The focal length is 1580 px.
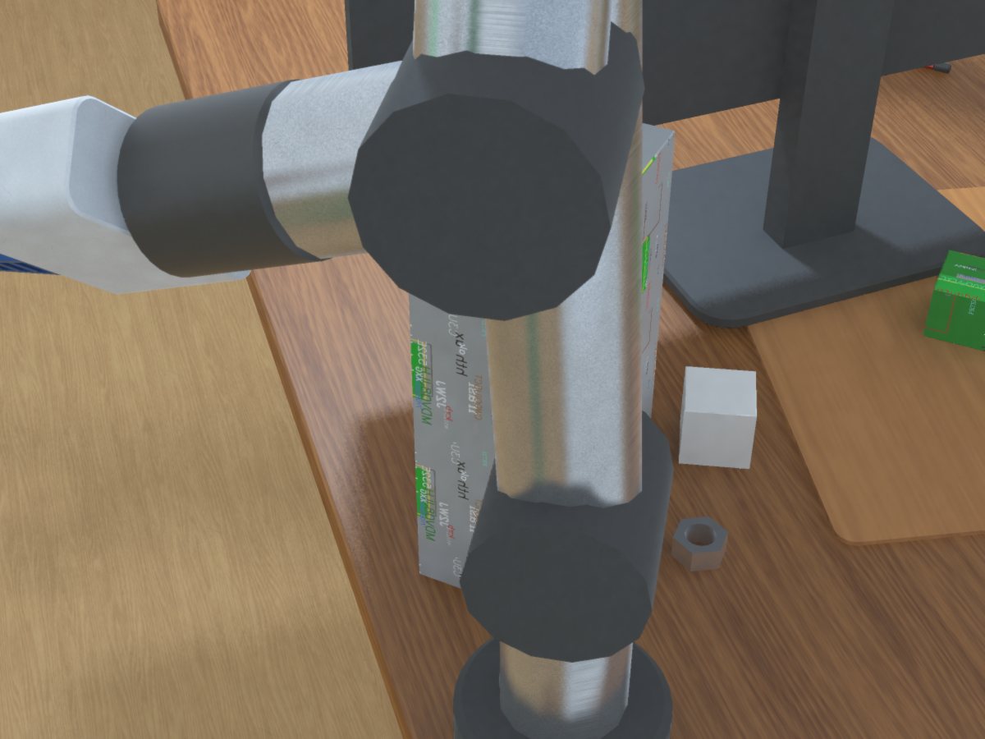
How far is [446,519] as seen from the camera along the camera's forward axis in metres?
0.787

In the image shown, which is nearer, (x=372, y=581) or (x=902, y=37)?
(x=372, y=581)

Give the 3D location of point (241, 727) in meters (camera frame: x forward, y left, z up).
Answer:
(1.810, 0.287, -0.410)

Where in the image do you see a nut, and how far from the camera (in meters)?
(700, 534), 0.838 meters

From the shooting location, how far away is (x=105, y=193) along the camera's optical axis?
518mm

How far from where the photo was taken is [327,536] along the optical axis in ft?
6.728

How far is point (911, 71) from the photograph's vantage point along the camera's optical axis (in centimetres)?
124.8

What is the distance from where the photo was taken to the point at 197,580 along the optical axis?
1989 millimetres

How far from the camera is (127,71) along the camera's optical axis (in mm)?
3029

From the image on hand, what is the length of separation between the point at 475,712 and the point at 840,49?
476 millimetres

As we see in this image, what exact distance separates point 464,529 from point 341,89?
1.135ft

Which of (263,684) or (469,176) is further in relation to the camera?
(263,684)

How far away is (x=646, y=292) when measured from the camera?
81.8cm

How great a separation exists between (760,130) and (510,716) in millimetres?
611

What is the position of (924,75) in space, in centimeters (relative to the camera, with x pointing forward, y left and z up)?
(124.3, -34.0, 23.1)

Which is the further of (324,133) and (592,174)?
(324,133)

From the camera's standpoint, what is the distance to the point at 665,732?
704 millimetres

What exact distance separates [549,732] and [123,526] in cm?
146.6
